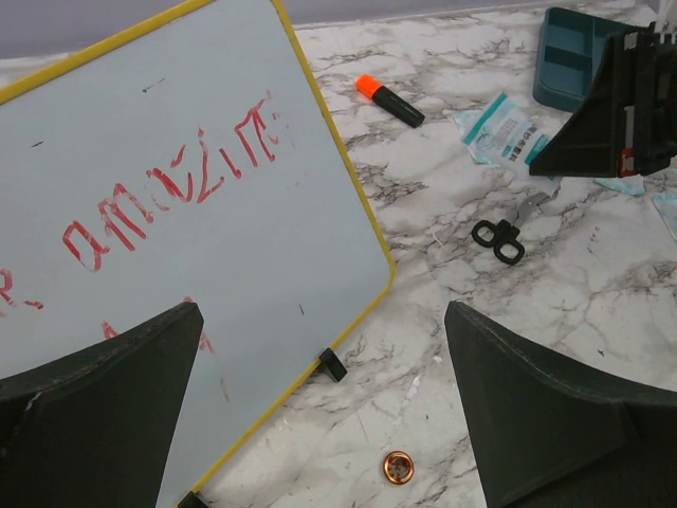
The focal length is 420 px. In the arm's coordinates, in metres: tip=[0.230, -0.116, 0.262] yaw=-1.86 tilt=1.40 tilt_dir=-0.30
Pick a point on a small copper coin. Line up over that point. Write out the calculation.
Small copper coin: at (398, 465)
Spot straight below the gripper: (314, 422)
Error right in the picture: about 0.072 m
Error up in the picture: about -0.035 m
Picture right, in the arm's axes = (cos(yaw), sin(yaw)) = (cos(-1.86), sin(-1.86)) = (-0.285, -0.958)
Picture up, in the arm's axes = (-sin(yaw), cos(yaw)) = (0.958, -0.285)
Move = error right * picture right + error up * picture up = 0.072 * (-0.285, -0.958) + (-0.035) * (0.958, -0.285) = (-0.054, -0.059) m
Goal = tip + move = (0.230, -0.116) + (-0.054, -0.059) = (0.176, -0.175) m
Length of the move = sqrt((-0.054)^2 + (-0.059)^2) = 0.080 m
Lined up to begin with (within 0.02 m)? 0.080 >= 0.02, so no
